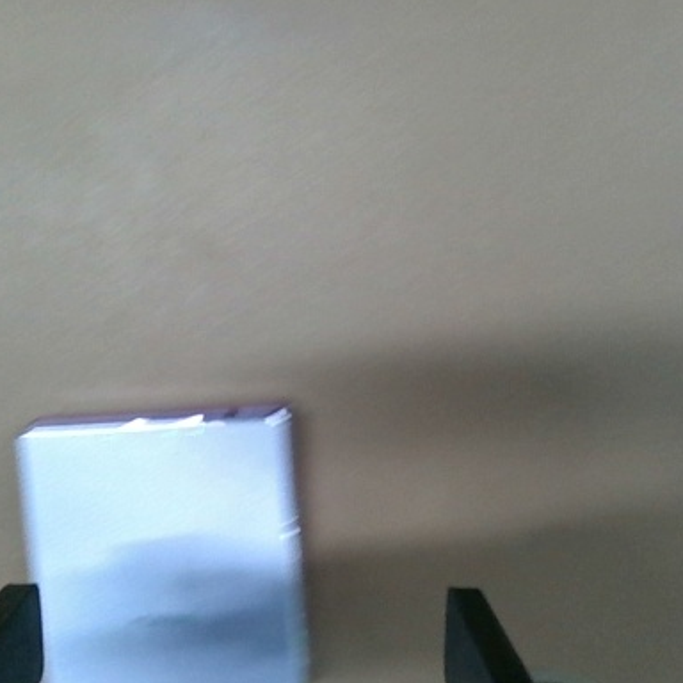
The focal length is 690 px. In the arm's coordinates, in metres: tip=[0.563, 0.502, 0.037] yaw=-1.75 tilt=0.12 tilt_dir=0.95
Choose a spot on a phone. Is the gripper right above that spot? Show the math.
Phone: at (162, 520)
Where the gripper would land: (265, 569)
Gap right in the image ~ -0.028 m
Gap up in the image ~ 0.013 m
Image right, in the arm's axes = (cos(yaw), sin(yaw)) = (cos(-1.75), sin(-1.75)) = (-0.178, -0.984)
Image up, in the arm's axes = (-sin(yaw), cos(yaw)) = (0.984, -0.178)
Move = gap right * image right + gap up * image up = -0.028 * (-0.178, -0.984) + 0.013 * (0.984, -0.178) = (0.018, 0.025) m
Goal = tip + move = (0.563, 0.502) + (0.018, 0.025) = (0.581, 0.527) m
Distance to move = sqrt(0.018**2 + 0.025**2) = 0.031 m
Lined up (within 0.02 m)? 0.031 >= 0.02, so no
